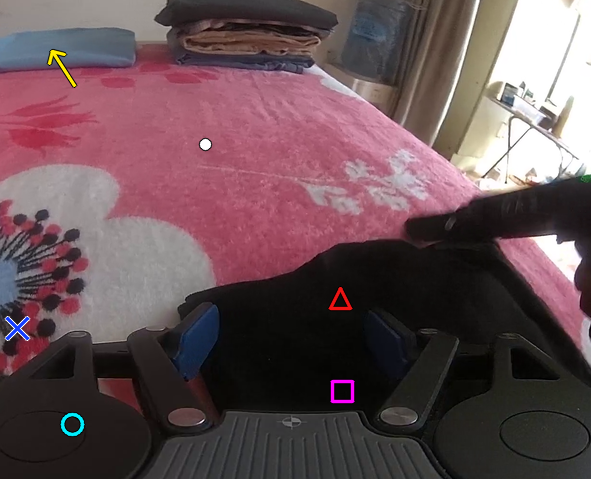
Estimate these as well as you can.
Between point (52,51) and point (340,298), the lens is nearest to point (340,298).
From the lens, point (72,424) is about 5.3 cm away.
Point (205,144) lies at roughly 28.8 cm from the camera.
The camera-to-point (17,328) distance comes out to 12.5 cm.
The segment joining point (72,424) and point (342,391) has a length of 10.3 cm.
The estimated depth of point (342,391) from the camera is 13.3 cm.
